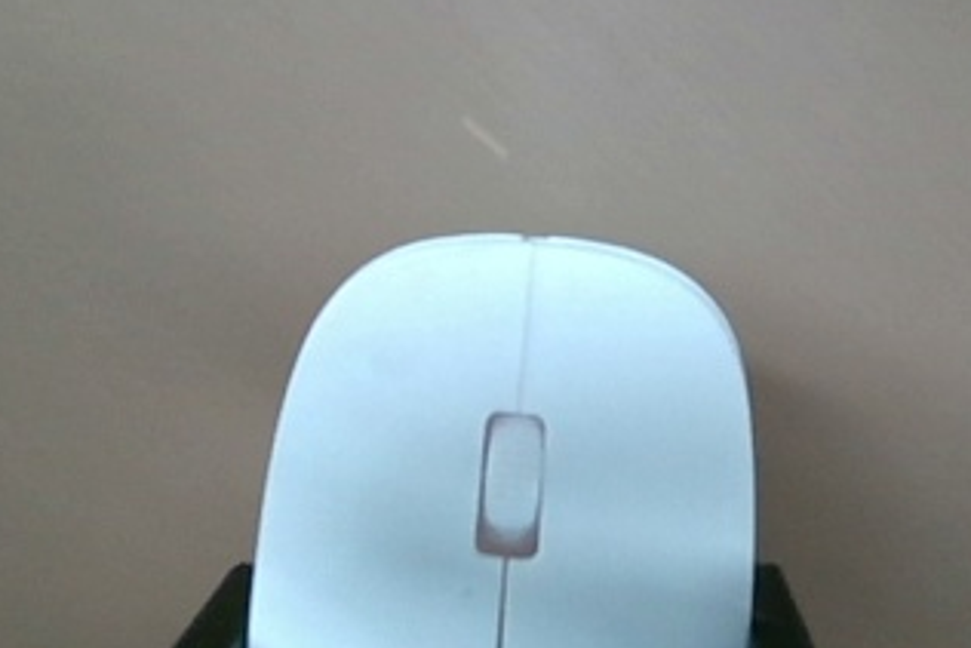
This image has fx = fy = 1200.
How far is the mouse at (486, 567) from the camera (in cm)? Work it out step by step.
Actual size: about 5.7 cm
Opposite edges: (256, 560), (750, 577)
Size in pixels = sqrt((750 - 256)^2 + (577 - 560)^2) = 494 px
Distance from the camera = focal length * actual size / size in pixels = 1200 * 5.7 / 494 = 13.8 cm
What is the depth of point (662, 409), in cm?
13.9
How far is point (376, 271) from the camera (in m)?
0.144
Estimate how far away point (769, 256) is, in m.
0.282
